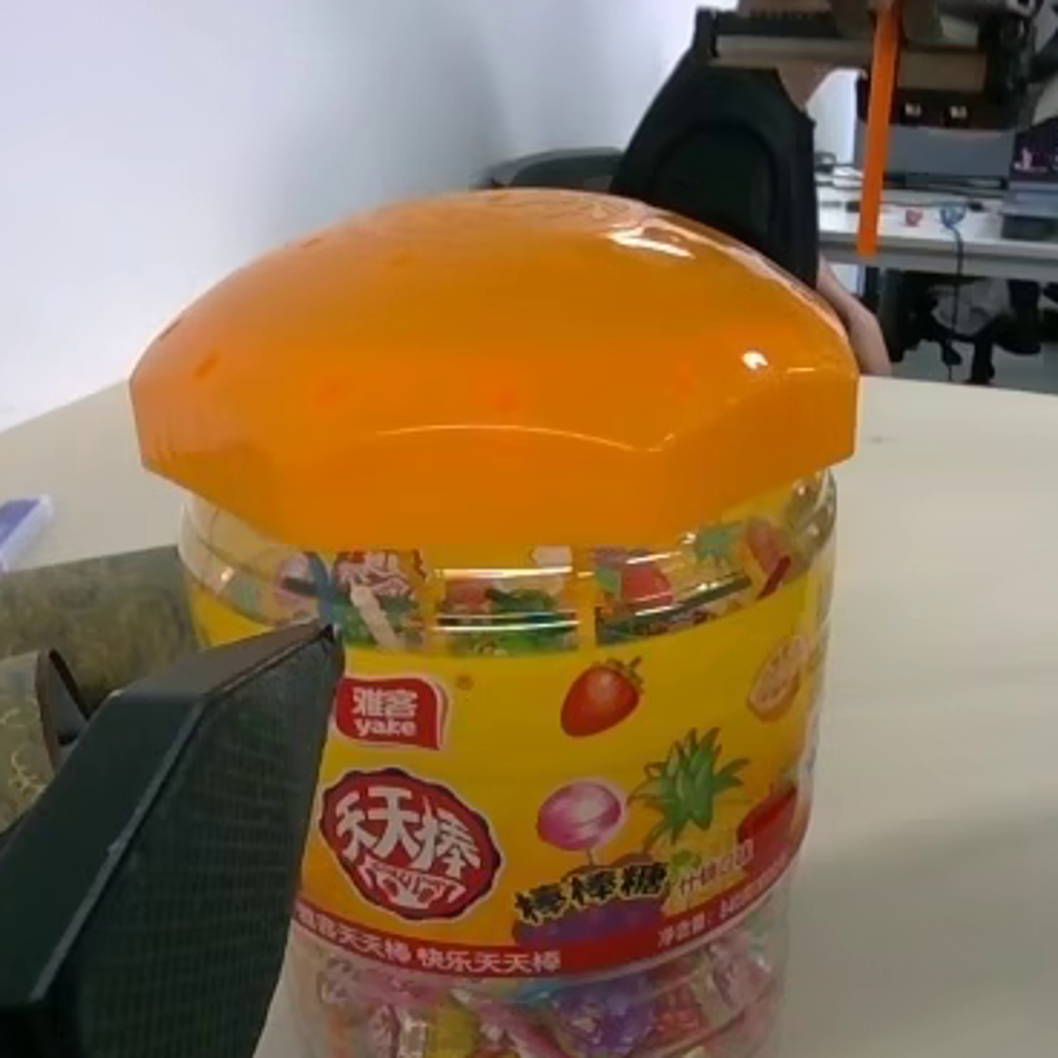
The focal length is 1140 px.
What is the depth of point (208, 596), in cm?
19.6
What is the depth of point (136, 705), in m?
0.07
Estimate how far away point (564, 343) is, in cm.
17.1
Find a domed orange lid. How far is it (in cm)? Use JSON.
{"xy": [484, 366], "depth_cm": 16.7}
